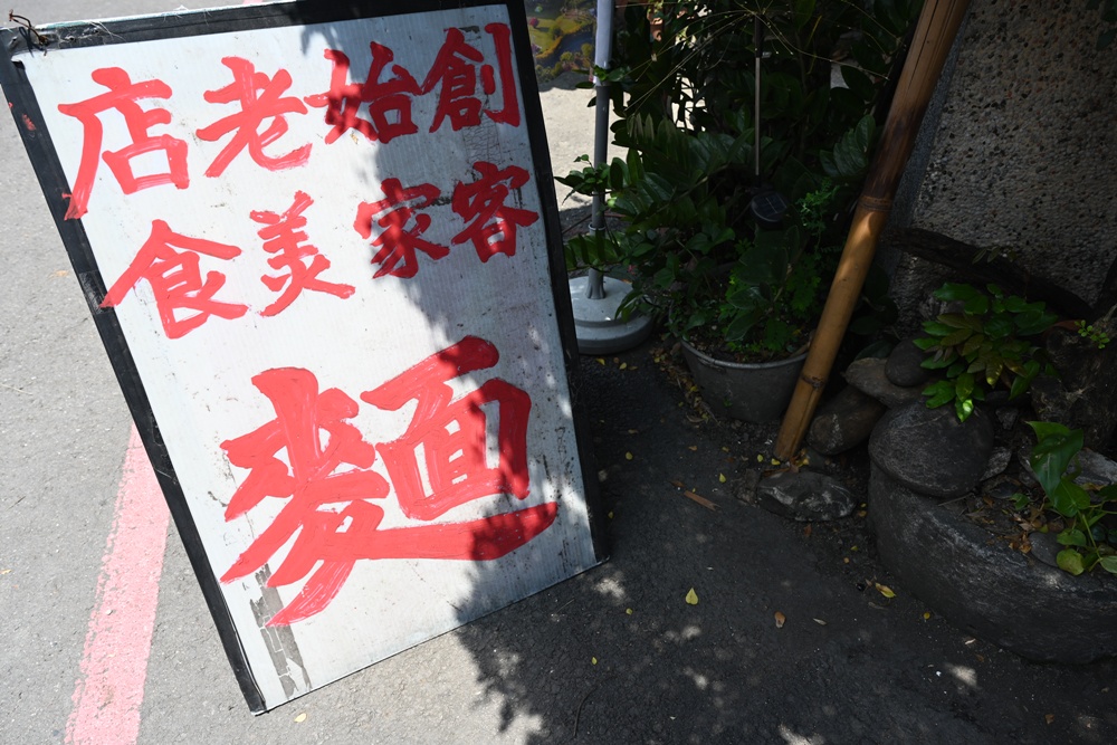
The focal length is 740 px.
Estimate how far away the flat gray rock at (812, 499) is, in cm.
150.3
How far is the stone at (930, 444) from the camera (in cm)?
126.0
